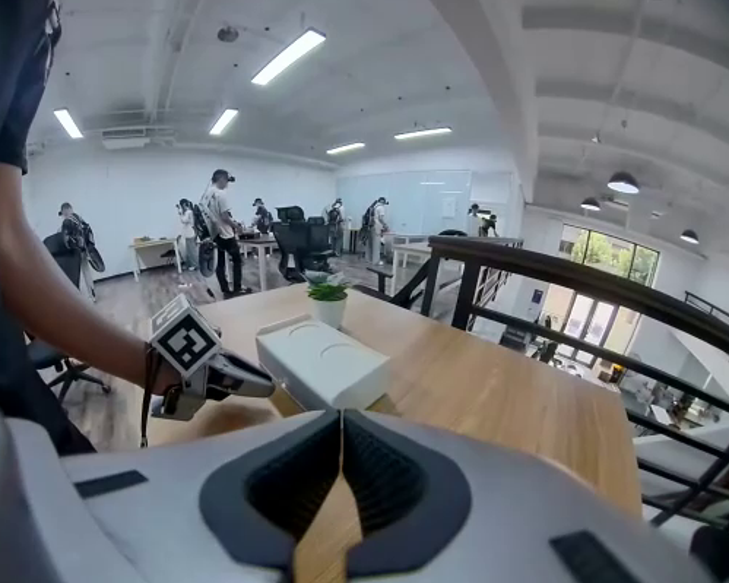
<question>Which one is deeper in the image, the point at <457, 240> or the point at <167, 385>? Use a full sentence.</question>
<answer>Of the two, the point at <167, 385> and the point at <457, 240>, the farther is the point at <457, 240>.</answer>
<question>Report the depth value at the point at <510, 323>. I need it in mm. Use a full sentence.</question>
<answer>The camera is separated from the point at <510, 323> by 739 mm.</answer>
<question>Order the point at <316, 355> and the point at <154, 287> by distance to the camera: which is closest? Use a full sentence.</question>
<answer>The nearer to the camera, of the point at <316, 355> and the point at <154, 287>, is the point at <316, 355>.</answer>
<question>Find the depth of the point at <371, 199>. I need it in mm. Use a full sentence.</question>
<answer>The distance from the camera to the point at <371, 199> is 5735 mm.</answer>
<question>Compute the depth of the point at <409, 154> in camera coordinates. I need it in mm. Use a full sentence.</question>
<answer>From the lens, the point at <409, 154> is about 5069 mm away.</answer>
